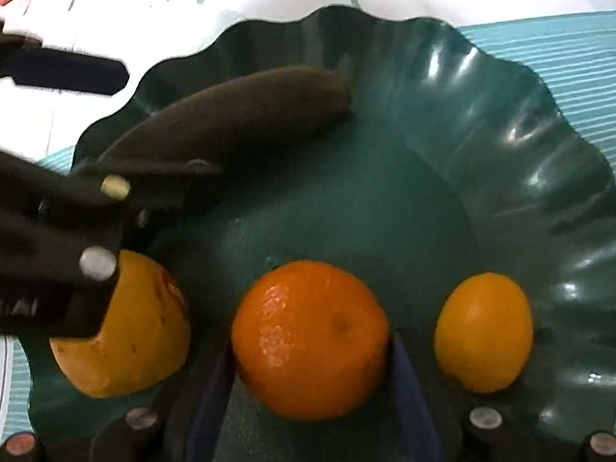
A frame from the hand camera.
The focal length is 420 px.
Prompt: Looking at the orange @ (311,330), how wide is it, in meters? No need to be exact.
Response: Approx. 0.04 m.

